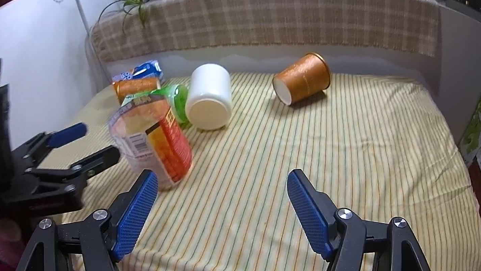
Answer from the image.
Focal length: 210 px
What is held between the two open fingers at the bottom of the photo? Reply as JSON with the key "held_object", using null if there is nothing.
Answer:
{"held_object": null}
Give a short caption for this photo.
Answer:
Open robot gripper facing containers on a table
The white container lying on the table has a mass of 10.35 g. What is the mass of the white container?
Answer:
The white container has a mass of 10.35 g.
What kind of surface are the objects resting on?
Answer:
A striped cloth
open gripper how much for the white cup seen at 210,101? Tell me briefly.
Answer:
Maybe 0.064 metres.
